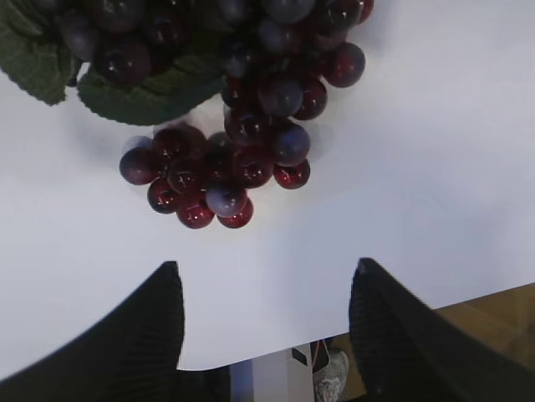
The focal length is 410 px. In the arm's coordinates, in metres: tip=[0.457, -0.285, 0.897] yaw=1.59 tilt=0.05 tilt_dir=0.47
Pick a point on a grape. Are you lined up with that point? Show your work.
Grape: pixel (115, 16)
Going straight down, the gripper lands at: (259, 175)
Gap right in the picture: about -0.046 m
Gap up in the picture: about 0.065 m
Picture right, in the arm's axes = (cos(yaw), sin(yaw)) = (cos(1.59), sin(1.59)) = (-0.019, 1.000)
Picture up, in the arm's axes = (-sin(yaw), cos(yaw)) = (-1.000, -0.019)
Move = gap right * picture right + gap up * picture up = -0.046 * (-0.019, 1.000) + 0.065 * (-1.000, -0.019) = (-0.064, -0.047) m
Goal = tip + move = (0.457, -0.285) + (-0.064, -0.047) = (0.393, -0.332) m
Distance to move = sqrt((-0.064)^2 + (-0.047)^2) = 0.079 m
Lined up (within 0.02 m)? 0.079 >= 0.02, so no
